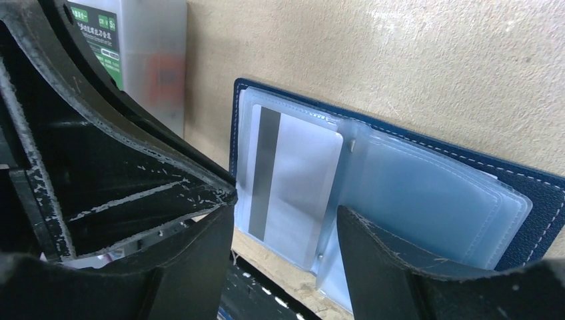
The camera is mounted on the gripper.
From the camera's view, to sweep the green label at pixel x=98, y=30 away from the gripper, do you sweep to the left? Answer in JSON. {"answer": "yes"}
Scanning the image from right to left, would you reach the green label at pixel x=98, y=30 after or before the gripper? Answer in JSON. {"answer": "after"}
